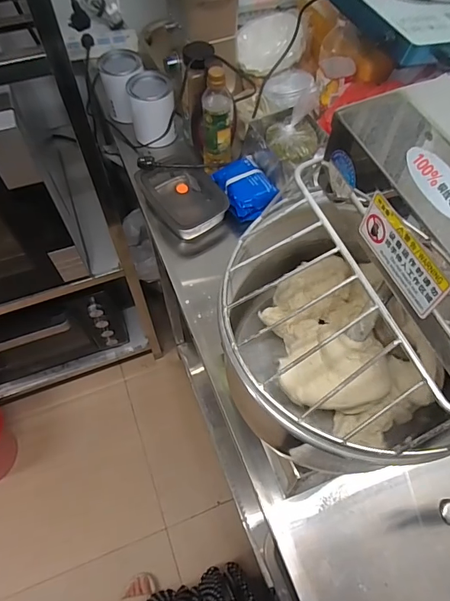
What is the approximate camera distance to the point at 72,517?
1.328 m

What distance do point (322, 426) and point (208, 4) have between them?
0.824 meters

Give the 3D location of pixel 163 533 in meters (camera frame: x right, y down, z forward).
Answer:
(-0.191, 0.718, 1.276)

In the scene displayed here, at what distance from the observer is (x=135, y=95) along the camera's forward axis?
0.879m

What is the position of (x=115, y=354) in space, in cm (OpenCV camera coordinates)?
(-37.8, 18.4, 142.4)

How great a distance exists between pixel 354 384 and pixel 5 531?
4.401 feet

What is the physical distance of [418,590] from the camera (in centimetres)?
55.5

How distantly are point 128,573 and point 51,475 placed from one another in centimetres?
40.5

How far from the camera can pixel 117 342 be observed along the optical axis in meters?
1.344

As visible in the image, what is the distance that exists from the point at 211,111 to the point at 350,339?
52.9 cm

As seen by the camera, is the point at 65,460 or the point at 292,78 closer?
the point at 292,78

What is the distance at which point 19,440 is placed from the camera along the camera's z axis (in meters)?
1.381

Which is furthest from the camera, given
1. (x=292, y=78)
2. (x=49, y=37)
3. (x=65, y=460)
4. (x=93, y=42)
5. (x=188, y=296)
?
(x=65, y=460)

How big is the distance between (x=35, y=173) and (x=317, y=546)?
2.443ft

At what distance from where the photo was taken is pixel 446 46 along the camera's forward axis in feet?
2.313

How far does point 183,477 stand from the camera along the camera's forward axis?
1.350 meters

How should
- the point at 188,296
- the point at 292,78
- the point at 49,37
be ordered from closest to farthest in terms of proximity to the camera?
1. the point at 49,37
2. the point at 188,296
3. the point at 292,78

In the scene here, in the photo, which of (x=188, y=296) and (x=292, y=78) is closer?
(x=188, y=296)

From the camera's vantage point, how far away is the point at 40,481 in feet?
4.505

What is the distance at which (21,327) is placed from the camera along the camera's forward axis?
1106mm

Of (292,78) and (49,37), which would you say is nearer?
(49,37)

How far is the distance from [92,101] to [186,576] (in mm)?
1388

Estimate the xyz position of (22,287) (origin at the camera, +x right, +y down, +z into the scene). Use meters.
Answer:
(-0.524, -0.034, 1.069)
